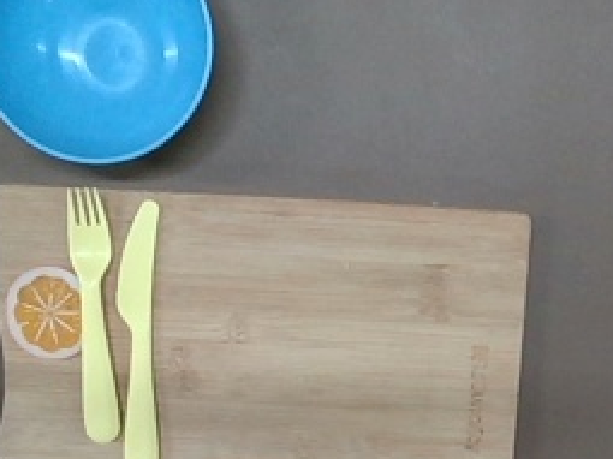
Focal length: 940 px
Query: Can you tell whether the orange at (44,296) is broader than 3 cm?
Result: yes
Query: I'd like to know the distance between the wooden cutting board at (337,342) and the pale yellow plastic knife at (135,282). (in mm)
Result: 130 mm
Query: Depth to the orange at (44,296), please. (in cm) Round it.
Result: 58 cm
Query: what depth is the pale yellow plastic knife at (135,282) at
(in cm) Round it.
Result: 58 cm
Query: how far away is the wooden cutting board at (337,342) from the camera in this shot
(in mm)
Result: 587 mm
